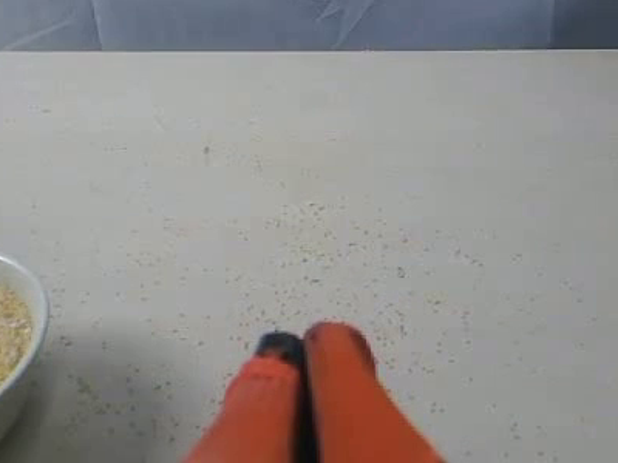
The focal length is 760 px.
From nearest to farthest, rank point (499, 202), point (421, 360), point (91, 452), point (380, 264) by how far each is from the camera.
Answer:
point (91, 452) < point (421, 360) < point (380, 264) < point (499, 202)

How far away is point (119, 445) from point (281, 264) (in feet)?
0.458

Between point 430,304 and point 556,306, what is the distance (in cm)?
6.6

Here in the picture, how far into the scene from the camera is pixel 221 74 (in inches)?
25.21

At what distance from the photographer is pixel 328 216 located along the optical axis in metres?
0.471

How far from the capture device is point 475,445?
33.5cm

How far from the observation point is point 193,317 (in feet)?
1.305

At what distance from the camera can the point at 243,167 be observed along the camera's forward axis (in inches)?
20.45

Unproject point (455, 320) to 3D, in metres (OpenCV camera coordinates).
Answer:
(0.075, 0.045, 0.397)

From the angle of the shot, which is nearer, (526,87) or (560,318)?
(560,318)

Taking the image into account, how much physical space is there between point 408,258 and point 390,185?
0.078 m

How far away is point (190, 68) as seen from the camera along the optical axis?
649 mm

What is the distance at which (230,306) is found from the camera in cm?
40.4

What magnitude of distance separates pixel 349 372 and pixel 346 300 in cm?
30.7

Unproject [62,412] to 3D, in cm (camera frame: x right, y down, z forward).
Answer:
(-11.1, 8.1, 34.8)

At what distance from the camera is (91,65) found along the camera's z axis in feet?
2.147

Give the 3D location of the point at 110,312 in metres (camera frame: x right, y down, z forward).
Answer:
(-0.104, 0.042, 0.401)

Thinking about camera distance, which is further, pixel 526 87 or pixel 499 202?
pixel 526 87

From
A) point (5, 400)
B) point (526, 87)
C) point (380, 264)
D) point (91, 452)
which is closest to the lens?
point (5, 400)

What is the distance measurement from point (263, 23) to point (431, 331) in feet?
1.642

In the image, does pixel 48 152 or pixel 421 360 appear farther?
pixel 48 152

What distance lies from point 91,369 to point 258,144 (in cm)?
22.9

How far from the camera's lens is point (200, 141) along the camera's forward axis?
54.9cm
